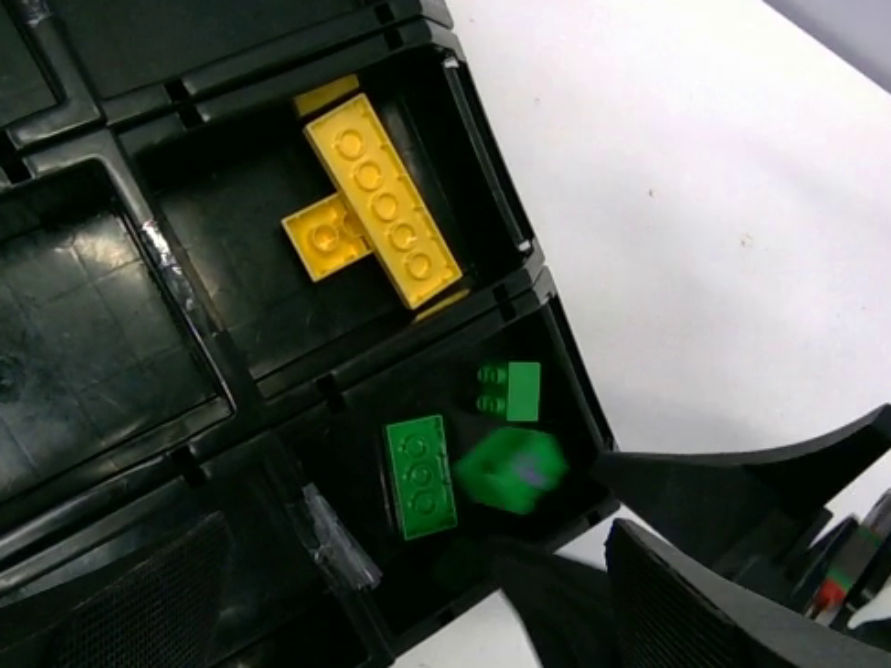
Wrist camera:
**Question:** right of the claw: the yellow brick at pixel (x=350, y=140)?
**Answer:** no

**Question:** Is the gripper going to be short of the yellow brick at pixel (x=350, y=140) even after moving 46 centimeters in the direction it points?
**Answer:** no

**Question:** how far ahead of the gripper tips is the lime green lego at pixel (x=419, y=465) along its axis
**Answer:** 15.0 centimeters

